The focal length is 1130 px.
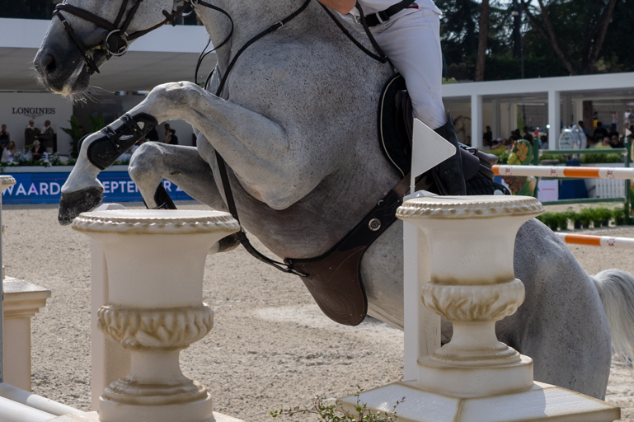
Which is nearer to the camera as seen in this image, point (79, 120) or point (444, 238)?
point (444, 238)

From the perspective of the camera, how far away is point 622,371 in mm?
7505

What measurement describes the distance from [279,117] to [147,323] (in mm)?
1551

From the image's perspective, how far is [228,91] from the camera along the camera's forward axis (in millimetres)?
3145

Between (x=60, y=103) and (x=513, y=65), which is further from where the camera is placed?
(x=513, y=65)

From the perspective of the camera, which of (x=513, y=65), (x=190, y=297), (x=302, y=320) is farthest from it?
(x=513, y=65)

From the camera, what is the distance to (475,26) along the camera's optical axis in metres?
49.6

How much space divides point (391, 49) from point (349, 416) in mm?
1816

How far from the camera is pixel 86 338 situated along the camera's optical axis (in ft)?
27.4

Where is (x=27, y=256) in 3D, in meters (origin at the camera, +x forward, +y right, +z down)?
(13.46, -3.42, 0.54)

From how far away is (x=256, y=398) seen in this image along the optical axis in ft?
20.9

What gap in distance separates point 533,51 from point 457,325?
49.6 meters

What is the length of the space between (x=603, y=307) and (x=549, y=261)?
291mm

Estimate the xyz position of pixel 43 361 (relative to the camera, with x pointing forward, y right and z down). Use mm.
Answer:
(7567, -1813, 994)

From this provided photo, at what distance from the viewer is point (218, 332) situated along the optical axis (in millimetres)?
8739

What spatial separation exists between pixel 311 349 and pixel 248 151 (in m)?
5.31

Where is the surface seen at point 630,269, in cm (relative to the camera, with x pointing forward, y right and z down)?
(1222, 340, 63)

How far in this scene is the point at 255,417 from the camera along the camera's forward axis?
5757 millimetres

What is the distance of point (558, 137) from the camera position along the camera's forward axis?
29.3m

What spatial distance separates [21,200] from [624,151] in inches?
497

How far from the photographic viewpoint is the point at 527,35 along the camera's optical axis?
50449 mm

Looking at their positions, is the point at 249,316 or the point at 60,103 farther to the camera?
the point at 60,103

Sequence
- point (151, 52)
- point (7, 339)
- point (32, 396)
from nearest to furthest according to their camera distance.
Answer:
1. point (32, 396)
2. point (7, 339)
3. point (151, 52)
